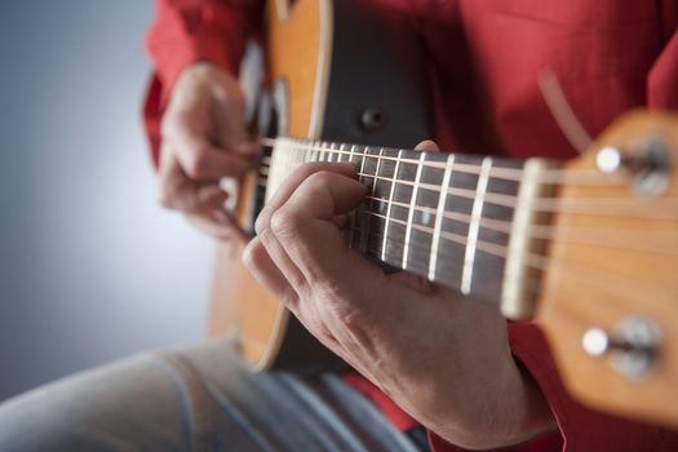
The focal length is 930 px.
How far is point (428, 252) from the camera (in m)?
0.349
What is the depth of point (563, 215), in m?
0.297
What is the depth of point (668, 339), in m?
0.269
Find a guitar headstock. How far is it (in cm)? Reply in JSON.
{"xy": [619, 271], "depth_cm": 28.2}
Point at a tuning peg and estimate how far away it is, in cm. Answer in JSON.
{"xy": [626, 346], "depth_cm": 27.9}
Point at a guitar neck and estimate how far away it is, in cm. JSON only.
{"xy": [441, 216], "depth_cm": 34.3}
